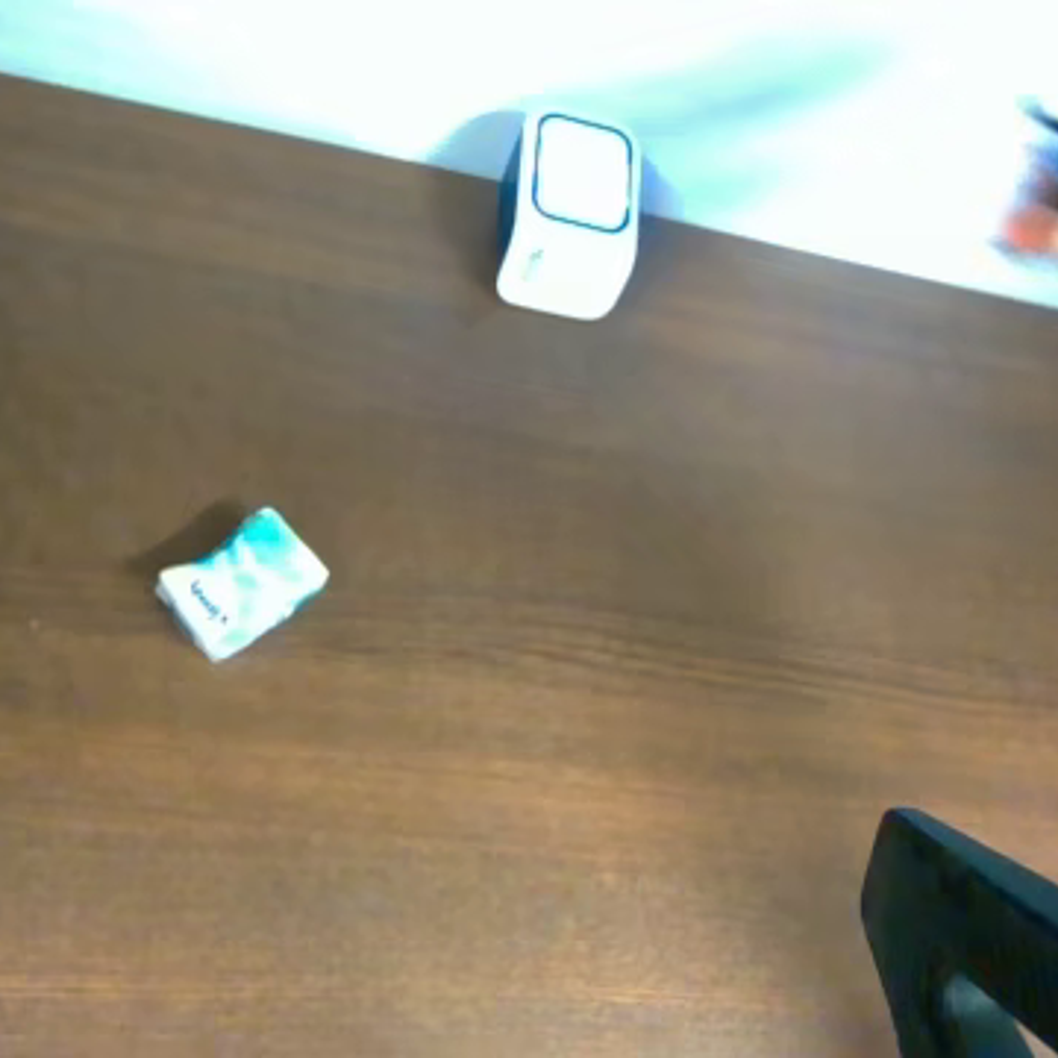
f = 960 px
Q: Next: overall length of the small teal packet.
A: 0.074 metres
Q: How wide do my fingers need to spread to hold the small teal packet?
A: 0.049 metres
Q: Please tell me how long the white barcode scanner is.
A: 0.135 metres
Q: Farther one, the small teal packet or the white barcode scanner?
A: the white barcode scanner
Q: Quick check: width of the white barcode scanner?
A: 0.094 metres
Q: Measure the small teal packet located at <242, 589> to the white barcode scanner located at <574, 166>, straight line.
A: 0.390 metres
